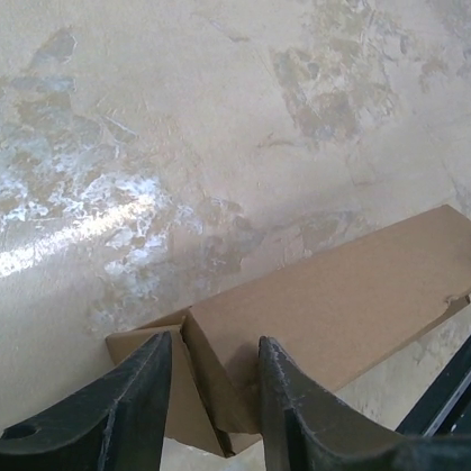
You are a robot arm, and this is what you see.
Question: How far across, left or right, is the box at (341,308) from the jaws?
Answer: Right: 2.0 inches

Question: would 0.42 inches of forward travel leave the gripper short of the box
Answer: Yes

